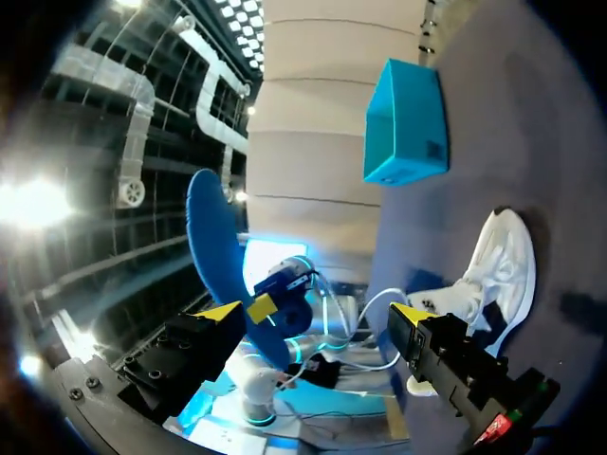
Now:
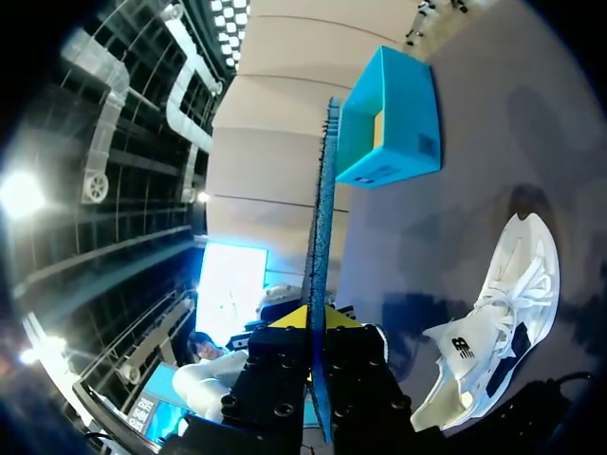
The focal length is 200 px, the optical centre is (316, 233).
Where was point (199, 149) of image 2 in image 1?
[234, 150]
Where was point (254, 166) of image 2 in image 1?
[291, 166]
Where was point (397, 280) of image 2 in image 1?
[417, 267]
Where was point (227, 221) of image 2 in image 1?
[268, 219]
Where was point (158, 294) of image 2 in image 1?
[198, 290]
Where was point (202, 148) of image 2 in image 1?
[237, 149]
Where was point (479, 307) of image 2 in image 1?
[457, 284]
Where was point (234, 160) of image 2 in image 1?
[271, 162]
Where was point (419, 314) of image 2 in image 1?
hidden
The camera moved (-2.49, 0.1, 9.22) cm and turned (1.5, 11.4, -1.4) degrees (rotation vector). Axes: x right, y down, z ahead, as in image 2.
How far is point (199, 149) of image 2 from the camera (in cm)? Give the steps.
In image 1: (234, 150)
Lens distortion: too large to triangulate
Depth by eye ≈ 574.8 cm
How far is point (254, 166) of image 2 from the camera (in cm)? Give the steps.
In image 1: (291, 166)
Lens distortion: small
Without the rotation = (291, 166) rotated by (-1.5, -11.4, 1.4) degrees = (251, 168)
Parallax in x = 251 - 254 = -3 px, too small to triangulate
Depth by eye ≈ 170.1 cm
